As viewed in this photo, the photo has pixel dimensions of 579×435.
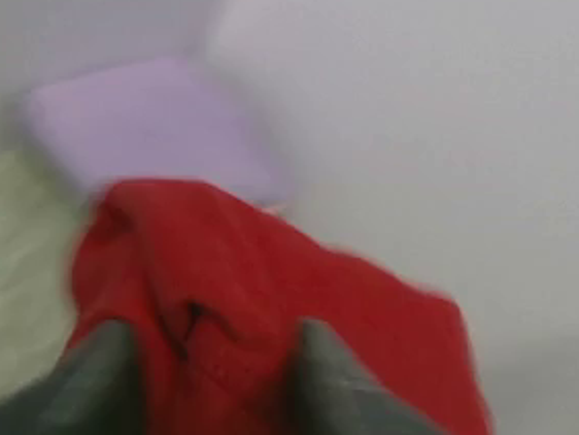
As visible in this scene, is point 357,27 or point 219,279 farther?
point 357,27

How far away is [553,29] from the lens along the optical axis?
2.460 feet

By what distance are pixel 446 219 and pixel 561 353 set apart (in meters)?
0.180

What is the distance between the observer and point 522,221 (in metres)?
0.820

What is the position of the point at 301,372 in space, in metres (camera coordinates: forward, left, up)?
(0.123, -0.002, -0.024)

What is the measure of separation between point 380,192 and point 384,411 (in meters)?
0.810

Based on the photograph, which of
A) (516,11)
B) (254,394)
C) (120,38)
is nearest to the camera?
(254,394)

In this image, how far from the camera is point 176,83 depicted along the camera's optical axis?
35.74 inches

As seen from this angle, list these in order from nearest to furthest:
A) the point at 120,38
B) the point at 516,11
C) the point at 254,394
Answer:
1. the point at 254,394
2. the point at 516,11
3. the point at 120,38

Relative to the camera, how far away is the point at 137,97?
86.1cm

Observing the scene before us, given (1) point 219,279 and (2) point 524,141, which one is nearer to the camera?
(1) point 219,279

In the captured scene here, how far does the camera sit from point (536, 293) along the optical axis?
831 mm

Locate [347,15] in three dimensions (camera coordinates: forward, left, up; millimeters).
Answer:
(862, -60, 213)

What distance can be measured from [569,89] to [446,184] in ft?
0.523

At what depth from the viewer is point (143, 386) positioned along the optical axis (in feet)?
0.430

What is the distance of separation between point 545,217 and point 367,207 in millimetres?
198

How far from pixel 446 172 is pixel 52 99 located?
408mm

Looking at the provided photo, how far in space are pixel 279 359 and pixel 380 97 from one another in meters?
0.760

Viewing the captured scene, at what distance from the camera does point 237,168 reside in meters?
0.876

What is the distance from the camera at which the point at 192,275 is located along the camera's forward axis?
13.4 centimetres

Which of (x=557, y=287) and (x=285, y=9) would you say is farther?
(x=285, y=9)

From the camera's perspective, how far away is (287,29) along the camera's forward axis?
909 mm

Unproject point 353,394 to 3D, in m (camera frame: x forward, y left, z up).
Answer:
(0.104, -0.008, -0.023)
